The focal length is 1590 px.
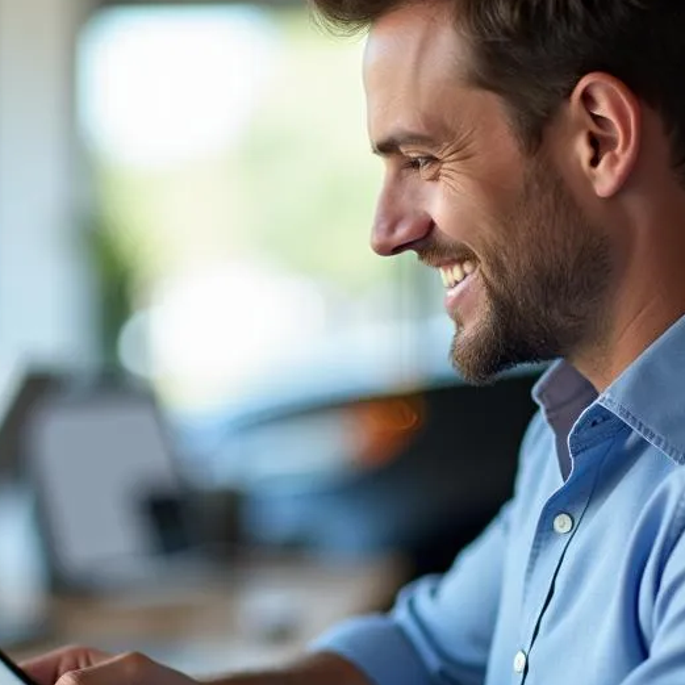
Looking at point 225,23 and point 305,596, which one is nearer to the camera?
point 305,596

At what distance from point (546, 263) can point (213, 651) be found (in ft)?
4.14

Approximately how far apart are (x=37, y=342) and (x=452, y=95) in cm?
484

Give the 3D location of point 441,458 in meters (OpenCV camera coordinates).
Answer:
(0.21, 0.24, 3.36)

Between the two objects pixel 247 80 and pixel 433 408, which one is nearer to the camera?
pixel 433 408

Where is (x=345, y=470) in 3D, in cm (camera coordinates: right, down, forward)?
(1, 28, 346)

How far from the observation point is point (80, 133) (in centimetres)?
591

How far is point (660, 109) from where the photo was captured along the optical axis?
1.18m

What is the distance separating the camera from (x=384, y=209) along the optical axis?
130cm

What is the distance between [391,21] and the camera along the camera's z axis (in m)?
1.25

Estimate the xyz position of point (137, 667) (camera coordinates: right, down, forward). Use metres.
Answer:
(-0.17, 0.26, 1.27)

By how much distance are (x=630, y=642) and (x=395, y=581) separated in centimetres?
217

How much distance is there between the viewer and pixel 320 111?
256 inches

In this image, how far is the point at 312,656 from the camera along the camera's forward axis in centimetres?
151

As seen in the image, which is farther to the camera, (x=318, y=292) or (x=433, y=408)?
(x=318, y=292)

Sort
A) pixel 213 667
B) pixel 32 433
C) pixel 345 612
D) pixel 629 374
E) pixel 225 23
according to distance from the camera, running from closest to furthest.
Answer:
pixel 629 374 → pixel 213 667 → pixel 345 612 → pixel 32 433 → pixel 225 23

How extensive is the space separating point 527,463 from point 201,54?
4.99 meters

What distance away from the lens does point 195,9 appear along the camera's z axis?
20.1 feet

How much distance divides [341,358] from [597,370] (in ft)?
16.8

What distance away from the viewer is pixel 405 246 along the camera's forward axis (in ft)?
4.26

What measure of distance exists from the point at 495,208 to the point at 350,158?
17.5 ft

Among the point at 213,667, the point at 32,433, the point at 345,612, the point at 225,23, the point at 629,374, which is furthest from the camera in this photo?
the point at 225,23

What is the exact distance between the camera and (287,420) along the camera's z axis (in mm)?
3717
